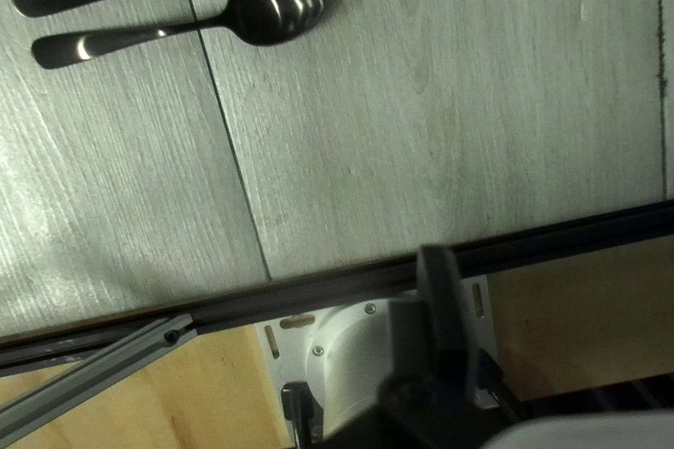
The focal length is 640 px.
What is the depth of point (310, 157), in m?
0.460
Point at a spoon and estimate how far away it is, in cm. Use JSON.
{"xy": [273, 11], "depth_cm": 40.1}
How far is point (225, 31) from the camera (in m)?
0.424
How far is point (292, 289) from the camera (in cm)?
49.1
